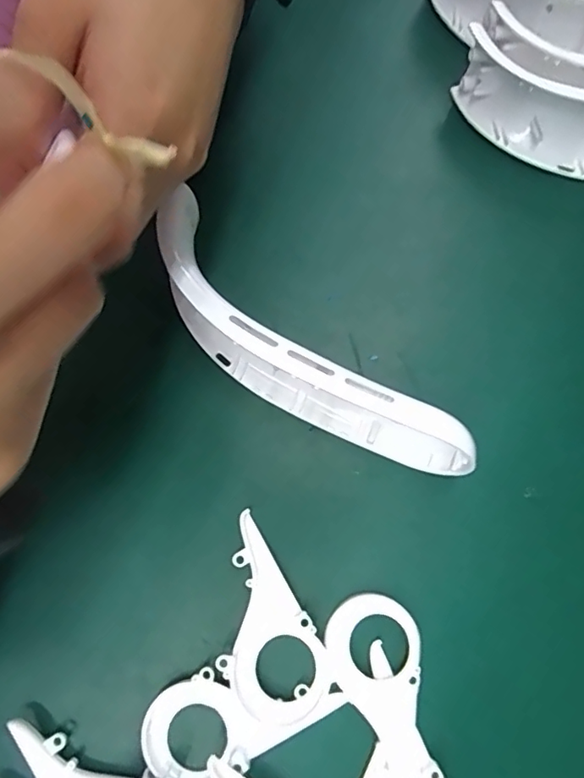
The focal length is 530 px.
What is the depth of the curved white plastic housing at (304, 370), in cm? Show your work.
Opposite edges: (160, 207), (467, 475)
True size ~ 20.3 cm
Apparent size = sqrt((467 - 160)**2 + (475 - 207)**2) = 408 px
Depth = focal length * true size / apparent size = 530 * 20.3 / 408 = 26.4 cm
